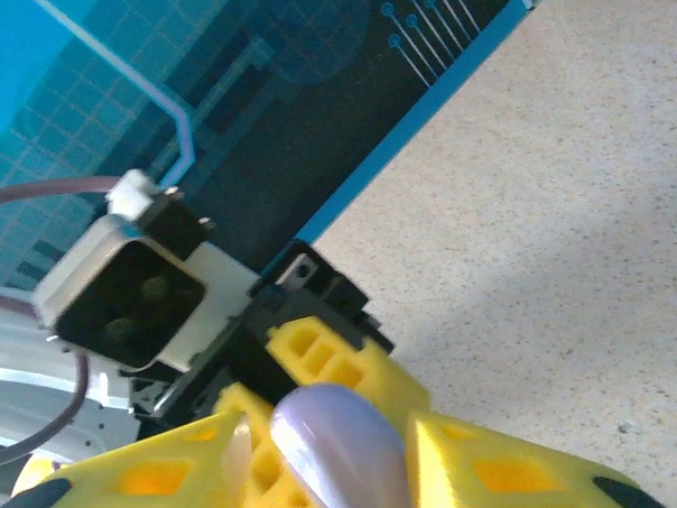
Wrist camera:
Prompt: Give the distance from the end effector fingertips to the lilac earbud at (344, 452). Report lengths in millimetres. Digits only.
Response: 6

